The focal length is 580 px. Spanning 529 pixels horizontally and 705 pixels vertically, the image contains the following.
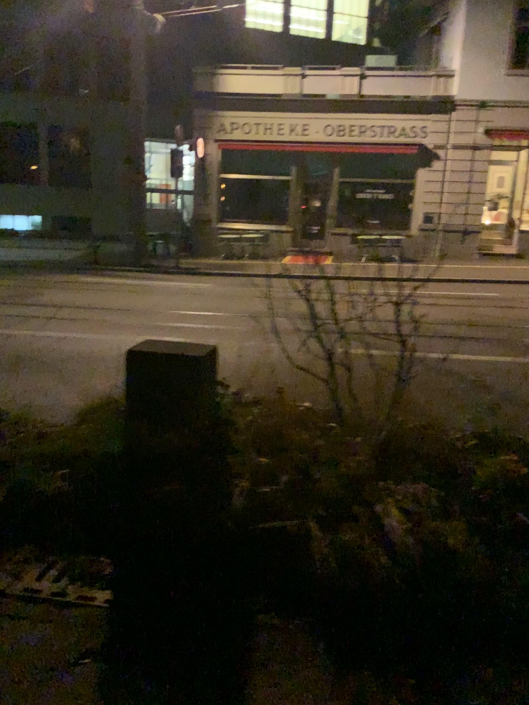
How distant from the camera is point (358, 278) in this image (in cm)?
266

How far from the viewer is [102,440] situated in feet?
9.83

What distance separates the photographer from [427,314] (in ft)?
10.3

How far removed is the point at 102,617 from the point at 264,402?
4.50 ft

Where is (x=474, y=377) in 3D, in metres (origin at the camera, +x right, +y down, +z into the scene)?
(1.08, 0.17, 2.99)

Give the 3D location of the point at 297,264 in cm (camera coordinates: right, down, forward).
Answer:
(15, -36, 264)

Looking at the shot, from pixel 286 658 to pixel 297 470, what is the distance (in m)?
0.92

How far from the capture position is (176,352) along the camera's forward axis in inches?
116

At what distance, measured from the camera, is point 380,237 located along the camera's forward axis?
9.84 ft

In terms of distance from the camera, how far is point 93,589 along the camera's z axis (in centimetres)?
227

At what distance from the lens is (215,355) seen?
3.01 meters

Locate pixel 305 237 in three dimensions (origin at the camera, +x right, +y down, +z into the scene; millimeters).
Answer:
(222, -565, 3053)

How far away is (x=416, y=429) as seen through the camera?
298cm

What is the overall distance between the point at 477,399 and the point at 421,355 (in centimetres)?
36

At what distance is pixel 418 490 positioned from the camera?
8.44 ft
